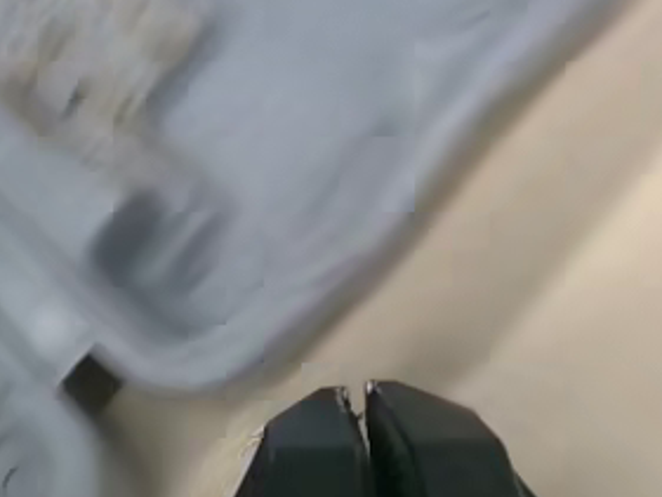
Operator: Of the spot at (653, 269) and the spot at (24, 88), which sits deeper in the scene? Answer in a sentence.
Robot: Of the spot at (653, 269) and the spot at (24, 88), the more remote from the camera is the spot at (24, 88).
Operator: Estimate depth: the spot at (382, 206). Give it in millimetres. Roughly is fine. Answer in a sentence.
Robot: In this image, the depth of the spot at (382, 206) is roughly 118 mm.
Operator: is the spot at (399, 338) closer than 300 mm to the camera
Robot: yep
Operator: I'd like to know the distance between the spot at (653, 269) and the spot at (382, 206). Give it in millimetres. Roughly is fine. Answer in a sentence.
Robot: Between the spot at (653, 269) and the spot at (382, 206), the distance is 37 mm.
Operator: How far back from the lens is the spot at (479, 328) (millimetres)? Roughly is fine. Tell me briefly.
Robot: The spot at (479, 328) sits 126 mm from the camera.
